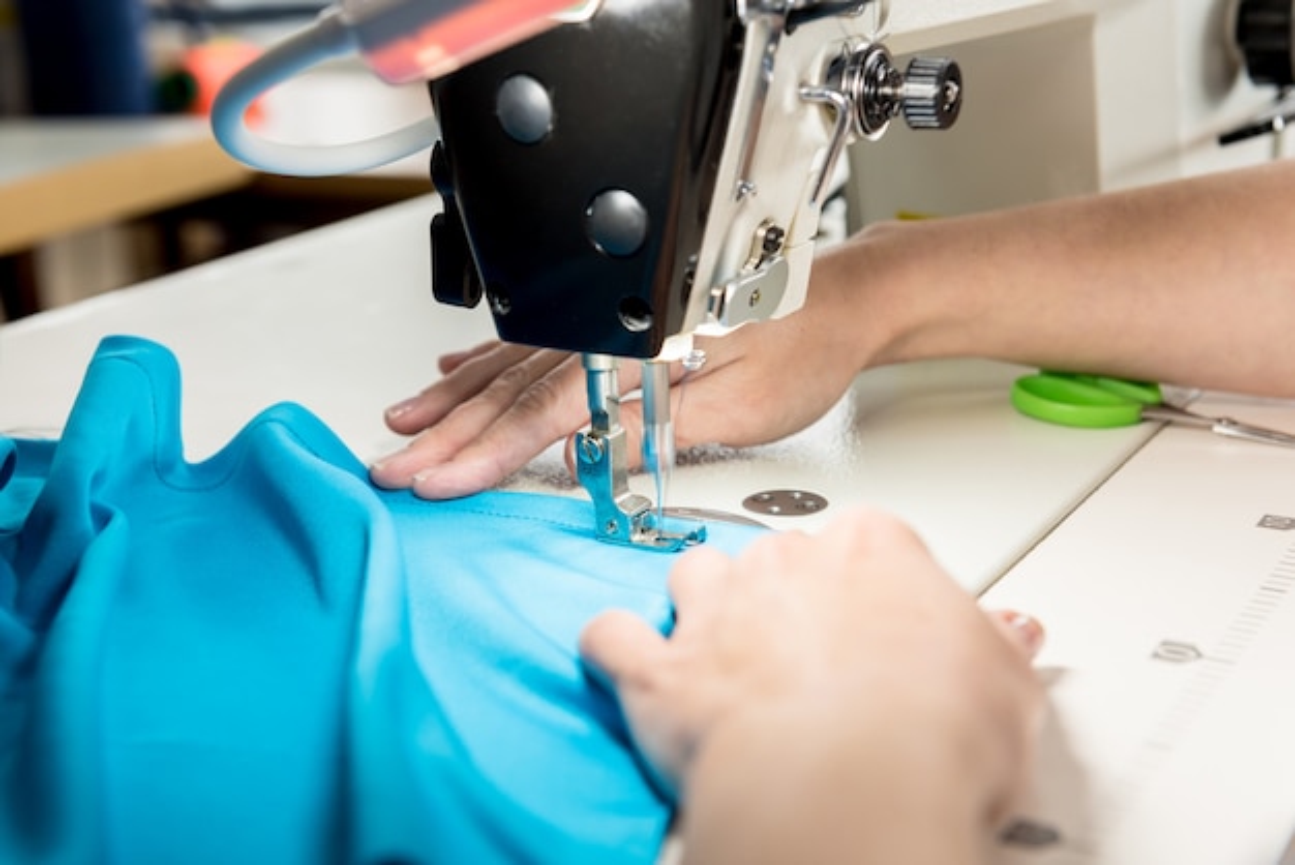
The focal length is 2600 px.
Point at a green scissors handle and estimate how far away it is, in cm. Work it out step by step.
Pixel: (1085, 398)
Endpoints: (1012, 396), (1161, 402)
Size in the image = √((1161 - 1012)² + (402 - 396)²) = 149 px
Physical size ≈ 5.2 cm
Depth = focal length · physical size / size in the image = 2600 · 5.2 / 149 = 90.7 cm
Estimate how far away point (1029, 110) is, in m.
0.975
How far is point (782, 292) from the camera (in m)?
0.769
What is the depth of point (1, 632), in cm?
70.9
